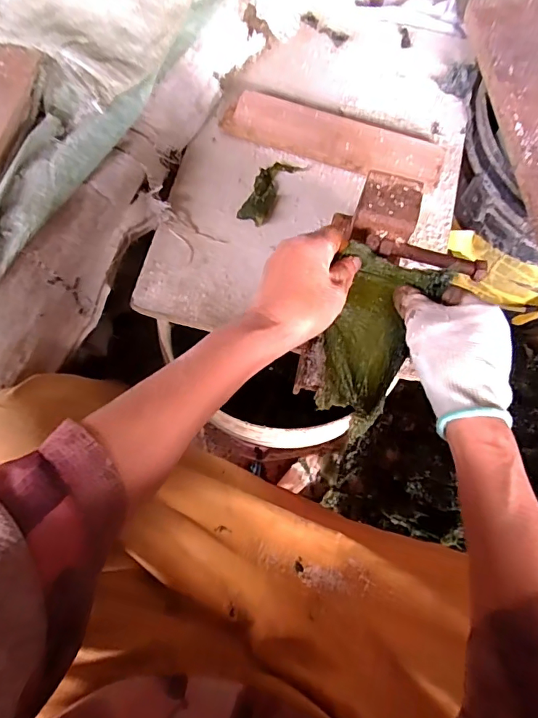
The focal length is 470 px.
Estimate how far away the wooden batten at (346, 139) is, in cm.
57.5
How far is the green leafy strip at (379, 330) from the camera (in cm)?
43.4
